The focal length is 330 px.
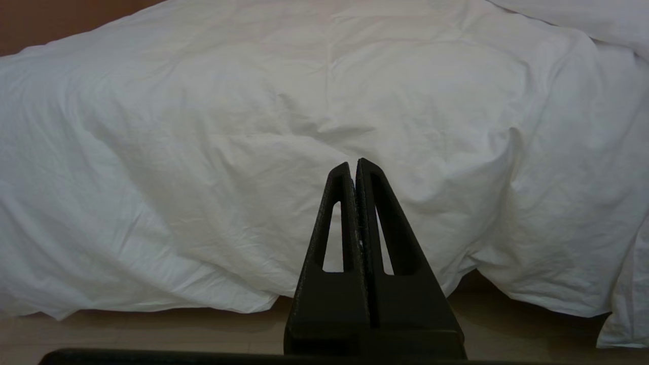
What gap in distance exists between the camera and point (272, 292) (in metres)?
0.63

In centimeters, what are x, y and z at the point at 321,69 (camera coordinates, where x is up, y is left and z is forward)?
(20.0, 0.8, 56.4)

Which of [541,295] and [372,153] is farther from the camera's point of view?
[541,295]

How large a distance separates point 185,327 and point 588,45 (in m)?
1.05

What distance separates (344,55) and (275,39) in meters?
0.18

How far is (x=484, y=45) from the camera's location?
61.9 cm

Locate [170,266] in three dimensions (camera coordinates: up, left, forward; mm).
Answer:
(-144, 280, 595)

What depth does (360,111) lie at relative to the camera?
516mm

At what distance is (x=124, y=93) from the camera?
0.54 meters

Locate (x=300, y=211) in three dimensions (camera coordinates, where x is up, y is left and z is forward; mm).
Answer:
(-40, 42, 541)

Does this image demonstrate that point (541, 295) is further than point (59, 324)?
No

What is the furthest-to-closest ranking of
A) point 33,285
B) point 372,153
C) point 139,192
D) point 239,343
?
point 239,343 > point 33,285 > point 139,192 > point 372,153

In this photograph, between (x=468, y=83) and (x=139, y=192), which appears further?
(x=139, y=192)

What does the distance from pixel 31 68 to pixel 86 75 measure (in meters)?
0.13

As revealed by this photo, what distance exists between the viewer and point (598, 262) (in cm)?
54.5

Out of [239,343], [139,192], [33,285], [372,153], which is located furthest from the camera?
[239,343]

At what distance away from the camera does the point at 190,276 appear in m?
0.60

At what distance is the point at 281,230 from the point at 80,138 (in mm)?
365

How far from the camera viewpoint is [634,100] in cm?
49.0

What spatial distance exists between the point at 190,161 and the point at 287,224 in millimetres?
185

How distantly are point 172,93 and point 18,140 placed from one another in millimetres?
279

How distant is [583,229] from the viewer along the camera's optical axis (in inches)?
20.48

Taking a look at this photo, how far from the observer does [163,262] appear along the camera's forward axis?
59.2cm
